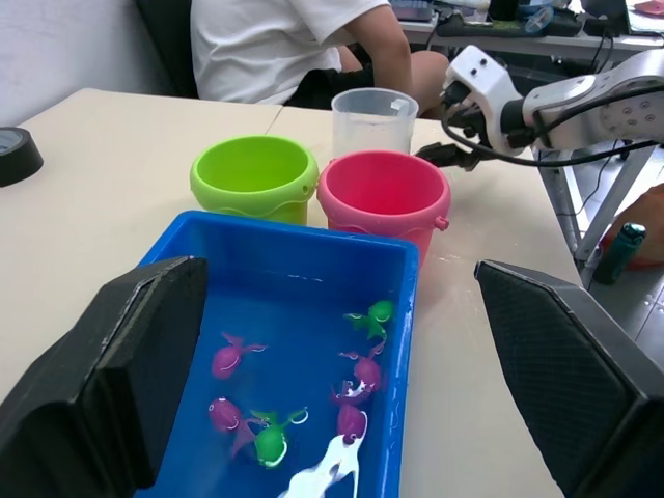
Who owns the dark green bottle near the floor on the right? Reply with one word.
Unknown
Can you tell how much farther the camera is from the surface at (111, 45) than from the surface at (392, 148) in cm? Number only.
39.9
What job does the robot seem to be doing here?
Sorting toy sea creatures by colour
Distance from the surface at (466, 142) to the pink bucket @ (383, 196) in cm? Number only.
12.1
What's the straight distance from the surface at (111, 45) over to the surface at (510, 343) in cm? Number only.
101.2
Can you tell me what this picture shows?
A gripper's view of a table with a blue tray of small purple, green and white toy sea creatures, next to green, pink and clear containers, with another robot arm and a seated person behind.
